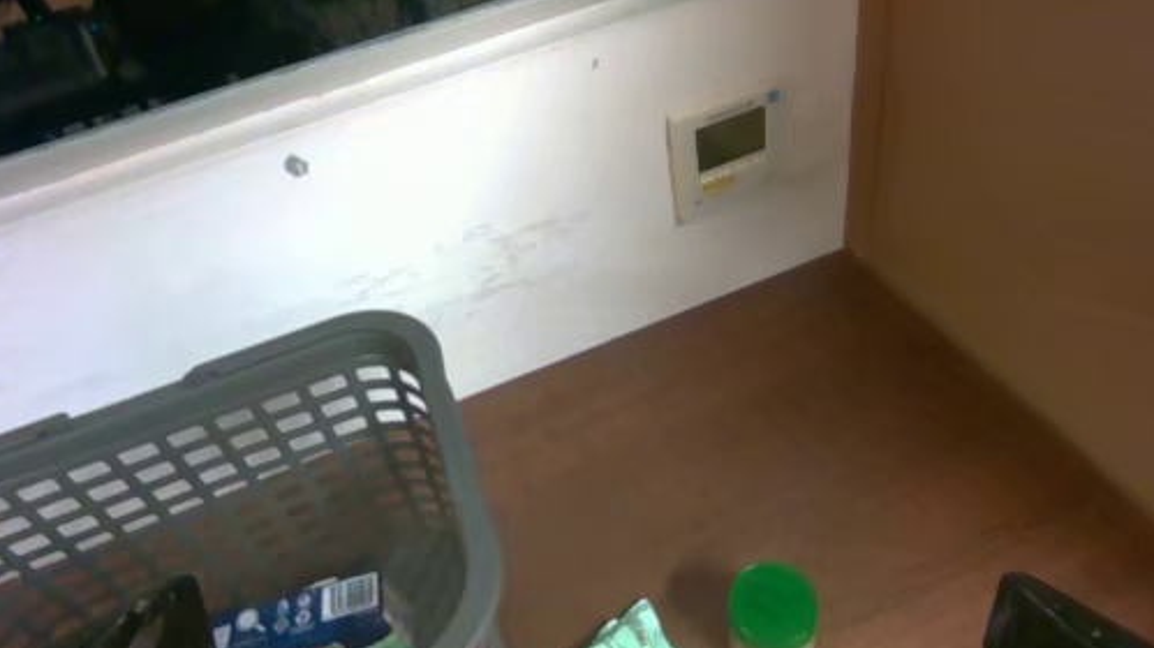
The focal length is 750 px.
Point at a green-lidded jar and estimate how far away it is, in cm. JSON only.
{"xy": [773, 595], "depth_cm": 55.9}
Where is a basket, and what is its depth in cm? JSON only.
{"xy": [274, 477], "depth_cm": 61.4}
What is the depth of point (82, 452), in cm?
53.5
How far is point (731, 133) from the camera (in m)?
0.77
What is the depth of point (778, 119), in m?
0.79
